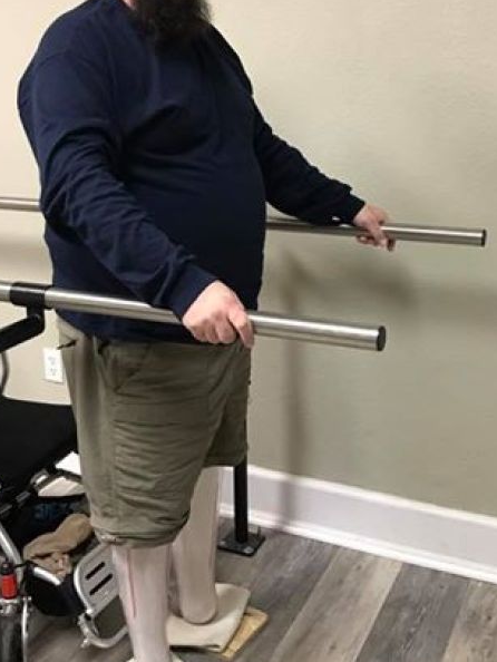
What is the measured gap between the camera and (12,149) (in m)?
2.36

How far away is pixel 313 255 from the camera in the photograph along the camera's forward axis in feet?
6.85

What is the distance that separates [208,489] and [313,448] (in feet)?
1.67

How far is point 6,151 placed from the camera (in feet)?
7.78

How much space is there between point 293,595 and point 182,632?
31cm

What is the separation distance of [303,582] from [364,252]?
0.78m

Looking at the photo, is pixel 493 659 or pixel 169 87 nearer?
pixel 169 87

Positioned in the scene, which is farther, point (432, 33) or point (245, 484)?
point (245, 484)

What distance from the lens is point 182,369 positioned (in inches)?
60.1

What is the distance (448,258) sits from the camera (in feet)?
6.42

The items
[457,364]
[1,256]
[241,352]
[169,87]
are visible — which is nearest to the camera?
[169,87]

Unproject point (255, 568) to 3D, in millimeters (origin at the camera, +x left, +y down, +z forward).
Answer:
(-17, 567, 2183)

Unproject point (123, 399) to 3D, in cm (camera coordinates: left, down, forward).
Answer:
(21, 12, 152)

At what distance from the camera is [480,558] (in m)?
2.13

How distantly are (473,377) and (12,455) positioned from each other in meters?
1.02

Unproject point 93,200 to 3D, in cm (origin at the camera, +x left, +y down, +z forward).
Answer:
(22, -18, 123)

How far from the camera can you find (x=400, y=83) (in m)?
1.87

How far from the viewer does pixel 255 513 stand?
2368 millimetres

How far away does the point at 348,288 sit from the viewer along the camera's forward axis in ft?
6.81

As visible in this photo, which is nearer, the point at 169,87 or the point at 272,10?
the point at 169,87

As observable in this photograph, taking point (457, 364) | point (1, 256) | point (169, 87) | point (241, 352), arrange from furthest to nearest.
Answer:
point (1, 256) → point (457, 364) → point (241, 352) → point (169, 87)

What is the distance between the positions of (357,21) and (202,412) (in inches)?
35.8

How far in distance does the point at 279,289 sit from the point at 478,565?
0.79m
